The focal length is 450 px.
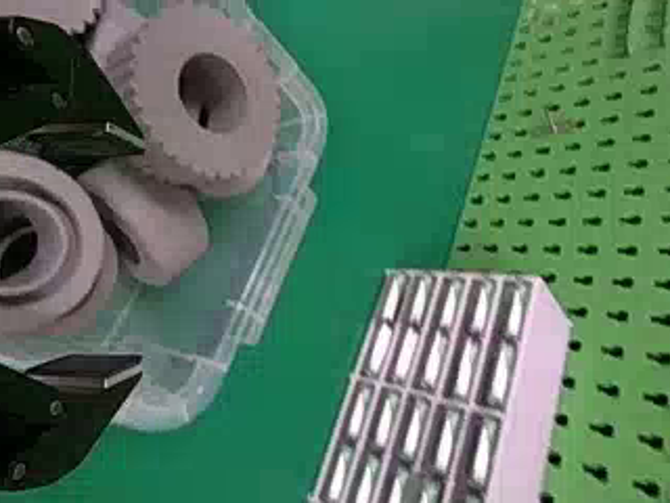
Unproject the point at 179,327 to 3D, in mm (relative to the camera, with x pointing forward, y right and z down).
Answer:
(349, -121, 59)

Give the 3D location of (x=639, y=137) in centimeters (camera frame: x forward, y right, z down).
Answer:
(69.5, 47.2, -17.7)

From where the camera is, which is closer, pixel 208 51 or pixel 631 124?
pixel 208 51

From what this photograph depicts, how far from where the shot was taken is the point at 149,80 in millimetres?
263

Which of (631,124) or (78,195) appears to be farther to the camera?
(631,124)

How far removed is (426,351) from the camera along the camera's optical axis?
56.3cm

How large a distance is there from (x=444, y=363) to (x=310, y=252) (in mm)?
209

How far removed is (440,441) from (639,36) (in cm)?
77.5

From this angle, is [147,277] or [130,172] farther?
[147,277]

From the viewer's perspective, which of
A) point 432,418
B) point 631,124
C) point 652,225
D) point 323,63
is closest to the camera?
point 432,418

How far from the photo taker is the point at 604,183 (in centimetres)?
69.3

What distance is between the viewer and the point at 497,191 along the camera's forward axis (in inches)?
31.82

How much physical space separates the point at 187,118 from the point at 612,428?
57.6 centimetres

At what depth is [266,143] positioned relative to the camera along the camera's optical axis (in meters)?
0.322

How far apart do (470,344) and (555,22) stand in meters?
0.769

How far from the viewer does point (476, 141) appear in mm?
871

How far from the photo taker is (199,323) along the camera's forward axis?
338mm

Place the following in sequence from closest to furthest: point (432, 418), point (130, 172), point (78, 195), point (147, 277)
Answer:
point (78, 195) < point (130, 172) < point (147, 277) < point (432, 418)

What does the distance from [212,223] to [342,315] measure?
0.866ft

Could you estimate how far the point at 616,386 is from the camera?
55.7 centimetres

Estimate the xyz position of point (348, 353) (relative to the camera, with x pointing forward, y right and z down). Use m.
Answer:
(0.614, 0.018, 0.138)

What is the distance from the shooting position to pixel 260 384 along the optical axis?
506 mm

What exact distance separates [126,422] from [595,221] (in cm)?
67.7
